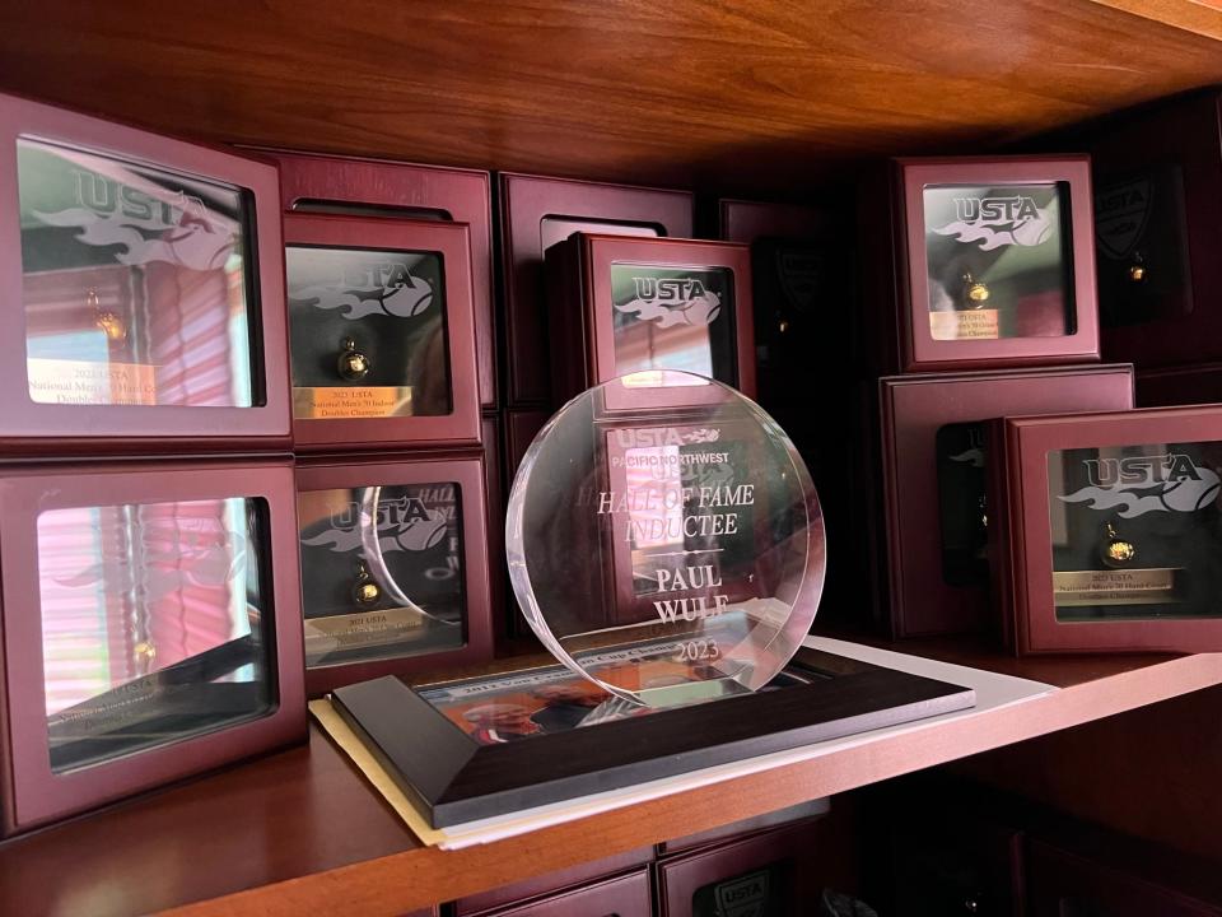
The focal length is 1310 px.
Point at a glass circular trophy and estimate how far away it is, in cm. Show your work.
Pixel: (666, 539)
Edges: (597, 386), (737, 692)
Apparent size = sqrt((737 - 597)**2 + (692 - 386)**2) = 337 px
Physical size ~ 14.9 cm
Distance from the camera = focal length * physical size / apparent size = 1310 * 14.9 / 337 = 57.9 cm
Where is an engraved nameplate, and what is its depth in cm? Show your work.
Pixel: (1115, 587)
Edges: (1053, 589), (1175, 585)
Apparent size = sqrt((1175 - 1053)**2 + (589 - 585)**2) = 122 px
Physical size ~ 6.4 cm
Distance from the camera = focal length * physical size / apparent size = 1310 * 6.4 / 122 = 68.7 cm
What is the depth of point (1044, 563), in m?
0.678
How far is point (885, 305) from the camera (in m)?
0.757
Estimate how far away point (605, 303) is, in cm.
73.6
